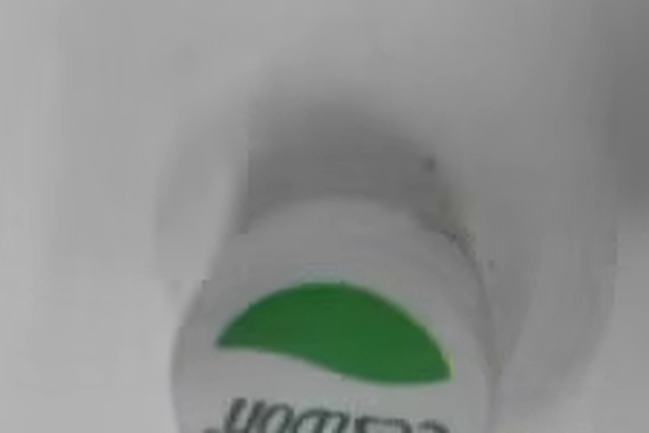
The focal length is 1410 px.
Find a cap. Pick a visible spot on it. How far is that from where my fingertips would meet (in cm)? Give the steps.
Where the fingertips would meet: pixel (334, 430), depth ≈ 12.1 cm
Cap: pixel (338, 370), depth ≈ 12.7 cm
Forward = object depth - fingertip depth = 12.7 - 12.1 = 0.6 cm
Right of the fingertips ≈ 0.0 cm
Down from the fingertips ≈ -0.4 cm
Straight-line distance = √(forward² + right² + down²) = √(0.6² + 0.0² + (-0.4)²) = 0.7 cm
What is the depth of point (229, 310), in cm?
12.7
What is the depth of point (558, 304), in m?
0.133
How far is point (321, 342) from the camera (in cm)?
12.6
